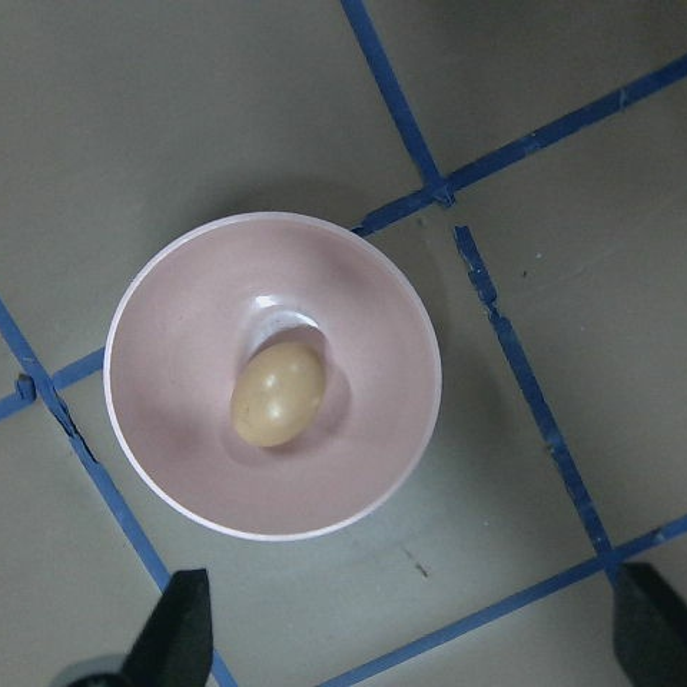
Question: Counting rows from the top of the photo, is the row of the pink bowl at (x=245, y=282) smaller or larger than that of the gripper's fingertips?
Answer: Smaller

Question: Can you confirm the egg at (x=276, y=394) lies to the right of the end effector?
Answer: No

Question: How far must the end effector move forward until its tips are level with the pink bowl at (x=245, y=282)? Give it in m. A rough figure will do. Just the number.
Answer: 0.19

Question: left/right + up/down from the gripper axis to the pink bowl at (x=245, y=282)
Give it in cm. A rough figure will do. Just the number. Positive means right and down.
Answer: -7, -7

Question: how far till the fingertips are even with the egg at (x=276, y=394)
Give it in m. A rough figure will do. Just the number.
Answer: 0.17

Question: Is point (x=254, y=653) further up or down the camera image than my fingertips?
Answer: Down

